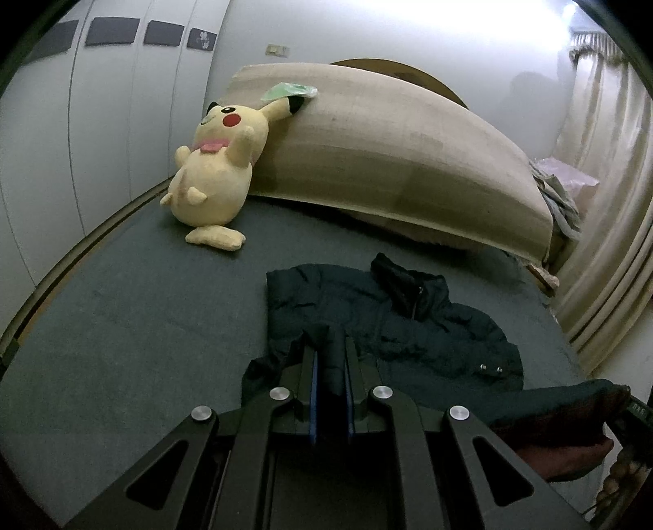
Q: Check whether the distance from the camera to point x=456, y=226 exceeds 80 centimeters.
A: no
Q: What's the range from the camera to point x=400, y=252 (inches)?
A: 24.6 inches
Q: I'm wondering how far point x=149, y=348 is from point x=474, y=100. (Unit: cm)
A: 203.2 centimeters
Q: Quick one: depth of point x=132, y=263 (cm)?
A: 35.1 centimeters
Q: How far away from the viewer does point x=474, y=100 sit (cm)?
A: 118.1 centimeters
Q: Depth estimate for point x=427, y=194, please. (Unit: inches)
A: 21.1 inches
